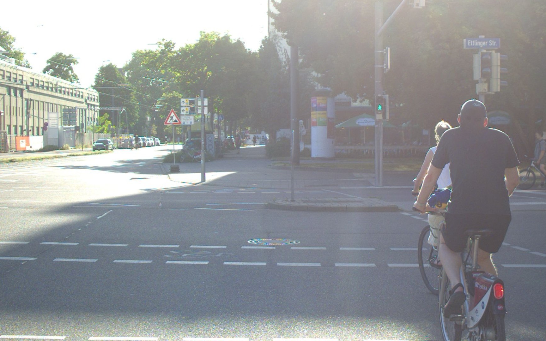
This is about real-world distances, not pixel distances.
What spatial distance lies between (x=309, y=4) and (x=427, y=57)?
19.0 feet

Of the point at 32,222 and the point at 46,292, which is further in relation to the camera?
the point at 32,222

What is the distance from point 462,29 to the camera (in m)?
39.9

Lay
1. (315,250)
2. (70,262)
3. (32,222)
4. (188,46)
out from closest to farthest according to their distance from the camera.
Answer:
(70,262), (315,250), (32,222), (188,46)

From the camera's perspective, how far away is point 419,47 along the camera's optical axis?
40996 mm

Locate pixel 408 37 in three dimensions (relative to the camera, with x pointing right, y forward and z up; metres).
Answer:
(5.17, 41.44, 5.08)

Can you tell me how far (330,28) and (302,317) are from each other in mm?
34901

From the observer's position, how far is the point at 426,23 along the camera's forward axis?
4146 centimetres

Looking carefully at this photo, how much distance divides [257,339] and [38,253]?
6.36 m

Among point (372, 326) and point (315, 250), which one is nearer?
point (372, 326)

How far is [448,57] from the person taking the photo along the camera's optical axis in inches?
1619

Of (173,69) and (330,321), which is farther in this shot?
(173,69)

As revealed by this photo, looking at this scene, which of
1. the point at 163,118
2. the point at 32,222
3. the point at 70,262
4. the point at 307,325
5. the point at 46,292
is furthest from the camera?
the point at 163,118

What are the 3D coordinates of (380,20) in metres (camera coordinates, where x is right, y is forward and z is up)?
(4.19, 42.32, 5.83)

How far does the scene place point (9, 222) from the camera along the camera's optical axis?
1829 cm

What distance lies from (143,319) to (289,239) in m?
7.28

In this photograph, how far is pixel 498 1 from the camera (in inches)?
1554

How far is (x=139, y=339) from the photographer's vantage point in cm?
837

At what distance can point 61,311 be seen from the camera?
9.62m

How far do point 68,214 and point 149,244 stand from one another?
5.31 m

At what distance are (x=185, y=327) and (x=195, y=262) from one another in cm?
447

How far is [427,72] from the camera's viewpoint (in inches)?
1636

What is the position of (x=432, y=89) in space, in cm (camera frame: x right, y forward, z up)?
(647, 4382, 326)
